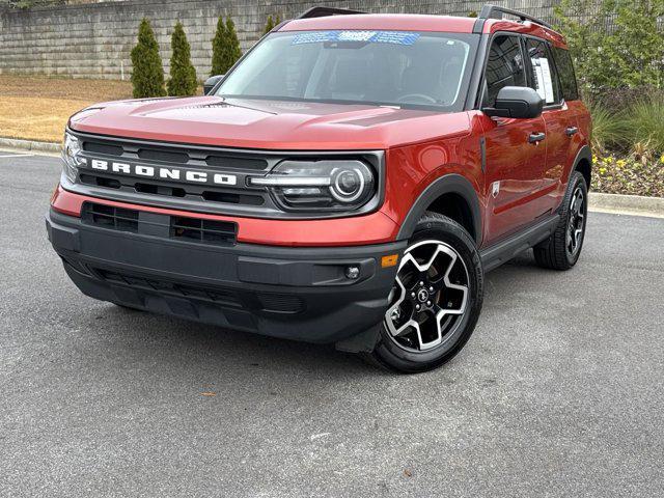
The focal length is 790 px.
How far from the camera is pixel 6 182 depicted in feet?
33.8

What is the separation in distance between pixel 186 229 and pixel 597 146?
956 centimetres

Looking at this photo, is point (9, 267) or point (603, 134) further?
point (603, 134)

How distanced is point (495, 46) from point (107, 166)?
254cm

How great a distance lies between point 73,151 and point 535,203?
10.0 feet

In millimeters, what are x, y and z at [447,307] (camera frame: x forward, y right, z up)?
(4180, 612, -310)

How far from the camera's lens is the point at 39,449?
314 centimetres

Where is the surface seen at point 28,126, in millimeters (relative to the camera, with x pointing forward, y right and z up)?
(17156, -6588, 2669)

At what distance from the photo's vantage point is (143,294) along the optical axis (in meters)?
3.76

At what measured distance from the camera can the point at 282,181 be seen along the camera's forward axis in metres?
3.38

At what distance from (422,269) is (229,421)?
1221mm

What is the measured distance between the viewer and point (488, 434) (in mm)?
3393

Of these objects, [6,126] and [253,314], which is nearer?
[253,314]

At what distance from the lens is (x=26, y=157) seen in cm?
1349

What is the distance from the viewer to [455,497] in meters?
2.87

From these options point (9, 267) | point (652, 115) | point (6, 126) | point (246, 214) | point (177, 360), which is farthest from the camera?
point (6, 126)

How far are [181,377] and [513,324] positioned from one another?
2.18m

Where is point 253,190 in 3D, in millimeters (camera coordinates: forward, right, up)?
(3426, -340, 254)

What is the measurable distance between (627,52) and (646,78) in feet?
2.80

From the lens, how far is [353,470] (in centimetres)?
304

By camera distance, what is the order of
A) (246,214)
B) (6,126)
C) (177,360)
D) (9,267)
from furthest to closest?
(6,126) > (9,267) > (177,360) > (246,214)

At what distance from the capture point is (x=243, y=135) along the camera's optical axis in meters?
3.45

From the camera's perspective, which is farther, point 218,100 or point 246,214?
point 218,100
